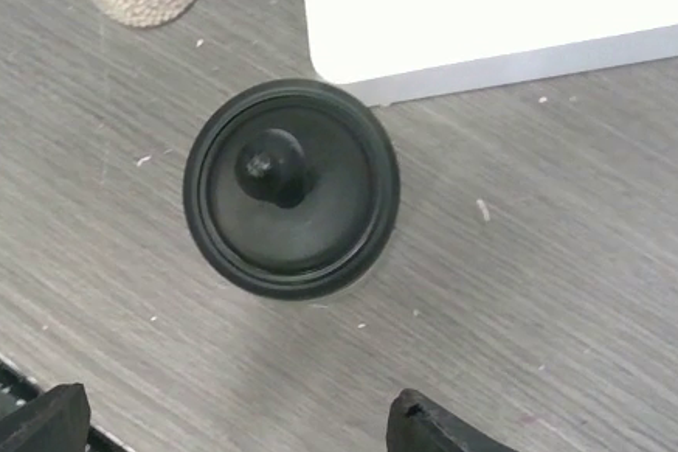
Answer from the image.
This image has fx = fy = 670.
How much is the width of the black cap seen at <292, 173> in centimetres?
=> 5.9
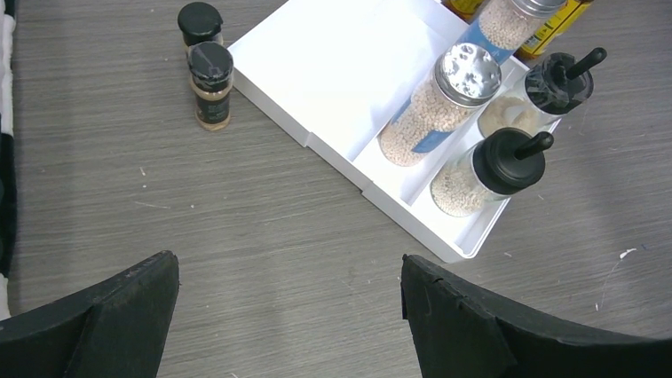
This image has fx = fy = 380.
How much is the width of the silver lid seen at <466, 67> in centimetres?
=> 5.4
